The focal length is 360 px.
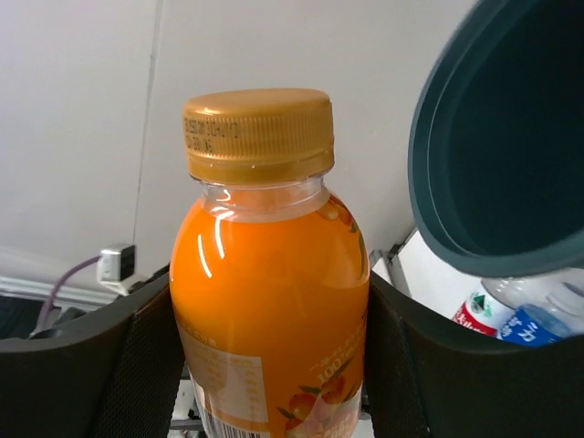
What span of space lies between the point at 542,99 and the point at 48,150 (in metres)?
0.721

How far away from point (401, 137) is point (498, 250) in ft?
1.452

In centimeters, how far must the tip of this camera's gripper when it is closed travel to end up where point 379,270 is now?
69.6

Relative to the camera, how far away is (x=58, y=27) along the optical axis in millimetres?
499

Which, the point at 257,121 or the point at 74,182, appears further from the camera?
the point at 74,182

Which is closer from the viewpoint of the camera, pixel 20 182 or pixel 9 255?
pixel 20 182

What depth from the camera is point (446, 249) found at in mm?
255

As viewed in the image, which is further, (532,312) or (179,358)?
(532,312)

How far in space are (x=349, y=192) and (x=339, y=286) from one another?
66.8 cm

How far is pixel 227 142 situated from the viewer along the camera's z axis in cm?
7.9

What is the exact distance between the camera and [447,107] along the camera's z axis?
1.077 feet

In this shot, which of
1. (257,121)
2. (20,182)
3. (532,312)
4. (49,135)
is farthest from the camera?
(20,182)

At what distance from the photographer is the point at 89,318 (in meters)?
0.085

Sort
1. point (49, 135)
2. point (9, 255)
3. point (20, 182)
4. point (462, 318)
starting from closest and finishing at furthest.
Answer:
point (462, 318)
point (49, 135)
point (20, 182)
point (9, 255)

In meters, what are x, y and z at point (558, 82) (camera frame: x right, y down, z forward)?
(0.233, -0.124, 0.308)

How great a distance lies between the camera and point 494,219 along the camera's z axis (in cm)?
30.4

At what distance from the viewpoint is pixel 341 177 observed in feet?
2.353

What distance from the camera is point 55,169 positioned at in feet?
2.126

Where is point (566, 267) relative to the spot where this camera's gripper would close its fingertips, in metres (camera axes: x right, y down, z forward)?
(0.146, 0.005, 0.031)

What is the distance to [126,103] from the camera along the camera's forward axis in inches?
22.67

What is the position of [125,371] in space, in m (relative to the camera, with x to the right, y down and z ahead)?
(-0.036, 0.032, 0.077)

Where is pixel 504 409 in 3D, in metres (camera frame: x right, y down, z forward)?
(0.026, 0.022, 0.043)

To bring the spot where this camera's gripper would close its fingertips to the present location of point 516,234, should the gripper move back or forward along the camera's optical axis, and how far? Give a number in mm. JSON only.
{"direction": "forward", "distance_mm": 145}

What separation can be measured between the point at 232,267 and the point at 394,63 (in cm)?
58.8

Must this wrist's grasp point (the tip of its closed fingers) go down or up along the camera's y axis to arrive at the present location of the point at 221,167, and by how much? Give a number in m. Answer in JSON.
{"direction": "up", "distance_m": 0.030}

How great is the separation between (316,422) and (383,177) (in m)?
0.667

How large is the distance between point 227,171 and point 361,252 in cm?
4.4
